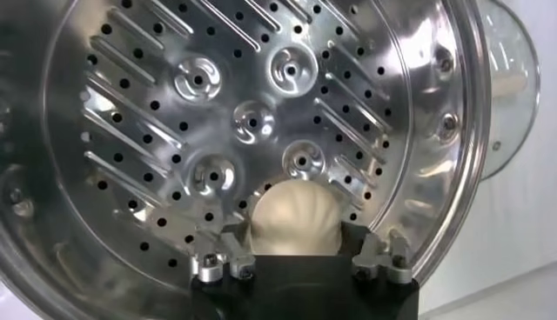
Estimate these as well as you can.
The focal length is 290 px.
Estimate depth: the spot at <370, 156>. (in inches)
Close to 9.7 inches.
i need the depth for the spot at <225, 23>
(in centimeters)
20.9 centimeters, roughly.
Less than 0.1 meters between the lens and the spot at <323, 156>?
no
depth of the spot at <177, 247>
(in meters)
Depth: 0.216 meters.
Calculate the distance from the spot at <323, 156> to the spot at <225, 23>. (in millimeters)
About 126 millimeters, straight-line.
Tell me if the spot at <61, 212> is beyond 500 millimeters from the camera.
no
